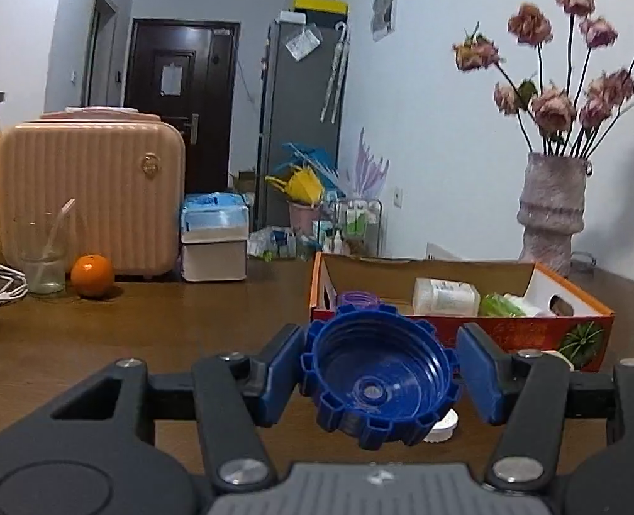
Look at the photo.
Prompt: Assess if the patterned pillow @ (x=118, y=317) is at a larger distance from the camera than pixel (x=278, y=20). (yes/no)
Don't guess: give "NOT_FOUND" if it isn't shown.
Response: NOT_FOUND

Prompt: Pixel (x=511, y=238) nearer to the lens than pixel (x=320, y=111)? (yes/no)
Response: yes

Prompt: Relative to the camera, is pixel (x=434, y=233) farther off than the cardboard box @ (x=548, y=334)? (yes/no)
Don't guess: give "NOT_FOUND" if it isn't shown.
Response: yes

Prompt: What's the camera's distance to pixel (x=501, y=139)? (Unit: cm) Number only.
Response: 133

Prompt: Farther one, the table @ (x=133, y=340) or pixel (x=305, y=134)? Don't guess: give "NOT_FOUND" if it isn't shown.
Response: pixel (x=305, y=134)

